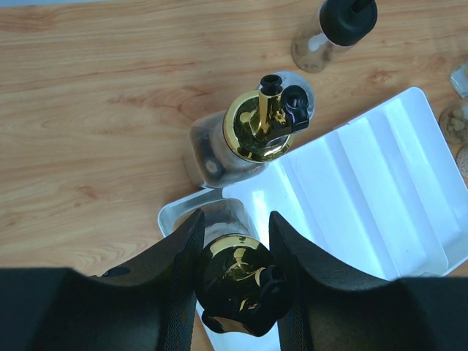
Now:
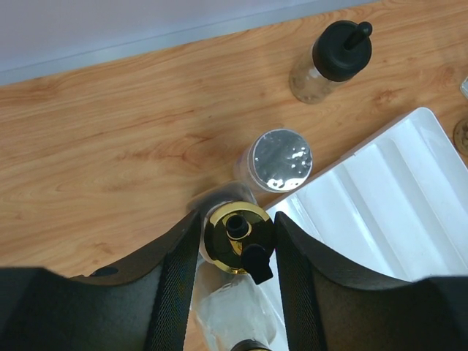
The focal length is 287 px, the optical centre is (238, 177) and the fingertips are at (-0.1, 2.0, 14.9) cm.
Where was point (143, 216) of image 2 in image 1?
[132, 163]
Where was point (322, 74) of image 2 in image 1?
[326, 37]
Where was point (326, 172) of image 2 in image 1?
[318, 138]
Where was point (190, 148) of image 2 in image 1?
[187, 100]
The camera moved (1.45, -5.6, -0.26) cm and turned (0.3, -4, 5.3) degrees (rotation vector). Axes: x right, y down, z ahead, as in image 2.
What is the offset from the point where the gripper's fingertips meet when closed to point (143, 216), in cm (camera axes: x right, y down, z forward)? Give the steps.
Match in image 1: (132, 163)
Lens distortion: small
With the camera's turn undone = (132, 163) rotated by (-0.3, 4, -5.3) degrees = (153, 174)
Parallax in y = 174 - 216 = -42 px
Pixels from centre = 174 - 177 = -3 px
Depth = (focal length × move down - pixels from centre × move ahead) / parallax = (287 × (-5.6) - (-3) × (-0.26)) / (-42) = (-1607.2 - 0.78) / (-42) = -1607.98 / (-42) = 38.3 cm
Right of the camera = (x - centre x) × depth / focal length = (143 - 238) × 38.3 / 287 = -12.7 cm
Down from the camera = (y - centre y) × depth / focal length = (216 - 177) × 38.3 / 287 = 5.2 cm
Offset = (right, down, depth) - fingertips = (-12.7, 5.2, 38.3) - (-0.1, 2.0, 14.9) = (-12.6, 3.2, 23.4) cm
Between the fingers? no
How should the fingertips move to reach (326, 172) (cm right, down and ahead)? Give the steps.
Match in image 1: (318, 138)
Lens distortion: small
With the camera's turn undone = (318, 138) rotated by (-0.3, 4, -5.3) degrees = (336, 130)
Parallax in y = 130 - 172 = -42 px
Pixels from centre = 130 - 177 = -47 px
Depth = (focal length × move down - pixels from centre × move ahead) / parallax = (287 × (-5.6) - (-47) × (-0.26)) / (-42) = (-1607.2 - 12.22) / (-42) = -1619.42 / (-42) = 38.6 cm
Right of the camera = (x - centre x) × depth / focal length = (326 - 238) × 38.6 / 287 = 11.8 cm
Down from the camera = (y - centre y) × depth / focal length = (172 - 177) × 38.6 / 287 = -0.7 cm
Offset = (right, down, depth) - fingertips = (11.8, -0.7, 38.6) - (-0.1, 2.0, 14.9) = (11.9, -2.7, 23.7) cm
Between the fingers? no
